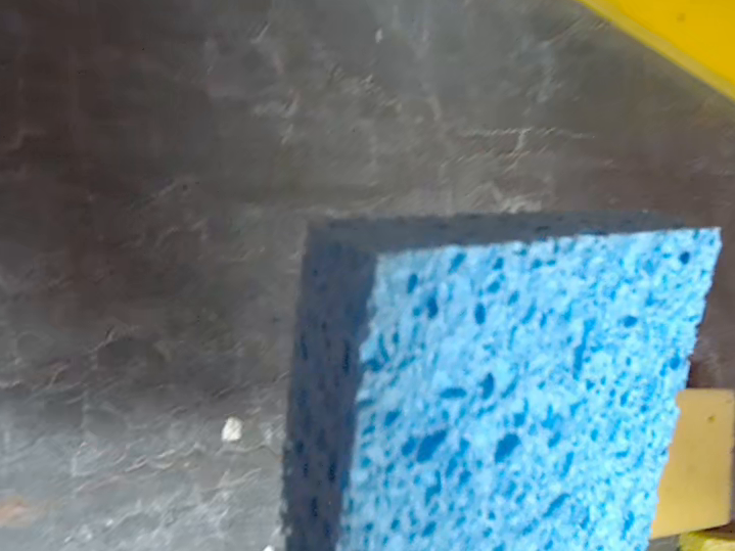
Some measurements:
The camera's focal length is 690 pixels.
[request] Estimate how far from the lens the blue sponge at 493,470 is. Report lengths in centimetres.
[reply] 10.0 centimetres
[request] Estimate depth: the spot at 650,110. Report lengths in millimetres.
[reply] 381 millimetres
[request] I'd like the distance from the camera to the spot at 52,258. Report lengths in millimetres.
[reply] 194 millimetres
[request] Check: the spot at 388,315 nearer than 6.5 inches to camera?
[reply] yes
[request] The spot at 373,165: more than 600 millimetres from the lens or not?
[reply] no
